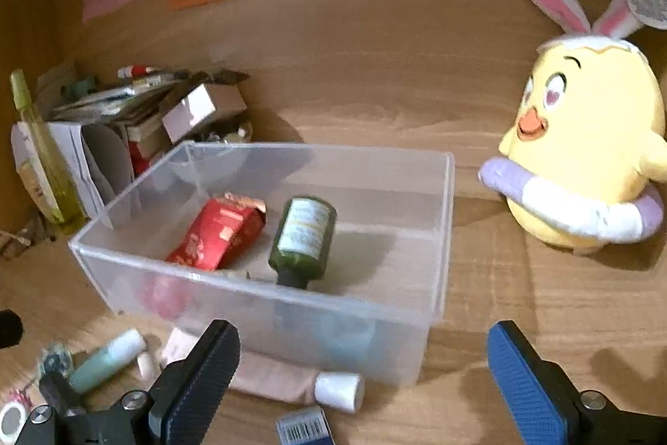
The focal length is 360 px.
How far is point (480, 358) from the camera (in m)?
0.210
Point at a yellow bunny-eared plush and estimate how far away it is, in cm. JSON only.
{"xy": [587, 129], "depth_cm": 20.1}
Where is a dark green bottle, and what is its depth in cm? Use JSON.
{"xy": [307, 222], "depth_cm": 24.9}
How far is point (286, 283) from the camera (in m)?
0.238
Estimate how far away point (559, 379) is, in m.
0.075
